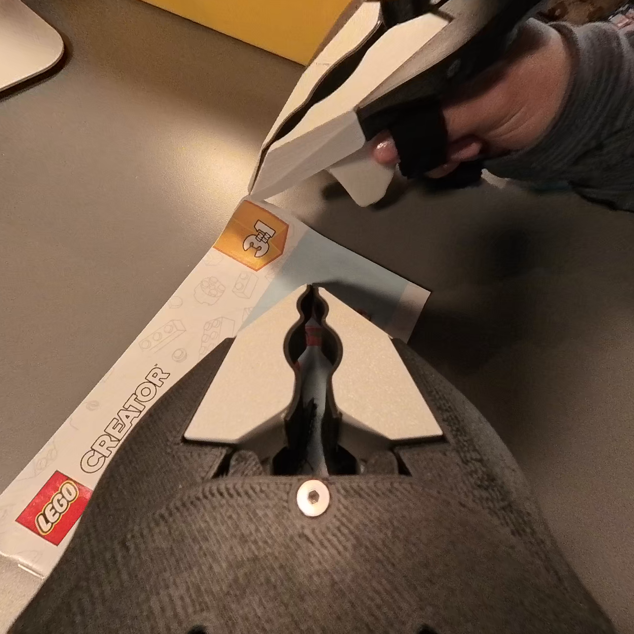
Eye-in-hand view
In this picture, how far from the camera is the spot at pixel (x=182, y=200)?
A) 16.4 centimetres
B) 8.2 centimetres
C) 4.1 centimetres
A
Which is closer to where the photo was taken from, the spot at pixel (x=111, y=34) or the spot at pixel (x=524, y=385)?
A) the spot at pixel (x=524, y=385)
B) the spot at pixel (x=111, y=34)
A
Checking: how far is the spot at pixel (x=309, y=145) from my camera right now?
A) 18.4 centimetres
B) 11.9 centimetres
B
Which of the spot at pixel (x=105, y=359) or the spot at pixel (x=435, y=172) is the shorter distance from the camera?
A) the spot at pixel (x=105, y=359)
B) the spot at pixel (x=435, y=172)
A
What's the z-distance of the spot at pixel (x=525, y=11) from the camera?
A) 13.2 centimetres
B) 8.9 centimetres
B
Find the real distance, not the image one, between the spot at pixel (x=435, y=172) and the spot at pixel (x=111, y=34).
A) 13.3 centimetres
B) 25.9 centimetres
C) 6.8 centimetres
B
